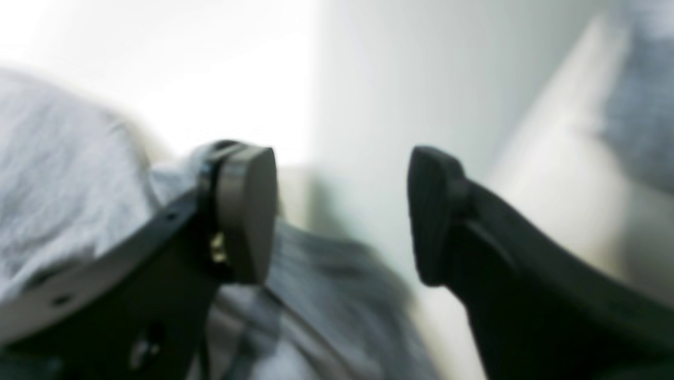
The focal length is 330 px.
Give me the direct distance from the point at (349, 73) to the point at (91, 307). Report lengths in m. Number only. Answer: 0.212
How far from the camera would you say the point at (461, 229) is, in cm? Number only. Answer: 7.7
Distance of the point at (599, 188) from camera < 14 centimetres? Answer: no
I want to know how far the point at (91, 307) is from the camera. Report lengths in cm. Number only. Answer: 5.4
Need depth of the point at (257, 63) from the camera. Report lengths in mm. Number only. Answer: 258
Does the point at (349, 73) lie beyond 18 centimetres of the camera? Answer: yes
